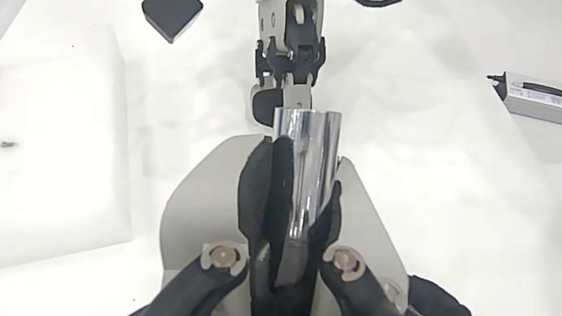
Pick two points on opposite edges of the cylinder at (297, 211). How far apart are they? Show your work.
Actual span ≈ 4.8 cm
Edge pixels: (291, 283), (308, 109)
Span in pixels = √((308 - 291)² + (283 - 109)²) = 175 px
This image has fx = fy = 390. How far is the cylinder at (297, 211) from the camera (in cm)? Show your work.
Distance from the camera = focal length × actual span / span in pixels = 390 × 4.8 / 175 = 10.7 cm
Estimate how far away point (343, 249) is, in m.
0.094
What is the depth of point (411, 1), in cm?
56.0
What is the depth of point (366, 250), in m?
0.098
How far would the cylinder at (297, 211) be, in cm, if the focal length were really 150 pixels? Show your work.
Distance from the camera = focal length × actual span / span in pixels = 150 × 4.8 / 175 = 4.1 cm
